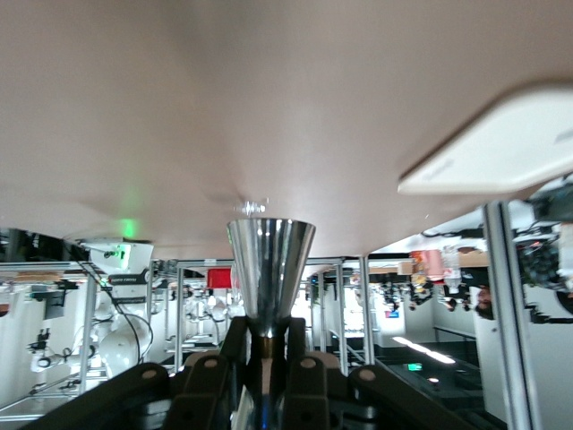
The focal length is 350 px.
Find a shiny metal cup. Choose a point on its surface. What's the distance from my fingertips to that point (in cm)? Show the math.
Where the fingertips would meet: at (267, 350), depth ≈ 16.4 cm
Shiny metal cup: at (271, 246), depth ≈ 13.6 cm
Ahead = object depth - fingertip depth = 13.6 - 16.4 = -2.8 cm
Right of the fingertips ≈ 0.3 cm
Down from the fingertips ≈ -5.1 cm
Straight-line distance = √(ahead² + right² + down²) = √((-2.8)² + 0.3² + (-5.1)²) = 5.8 cm
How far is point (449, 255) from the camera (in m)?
1.71
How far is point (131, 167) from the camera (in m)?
0.49
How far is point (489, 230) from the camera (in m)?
0.73
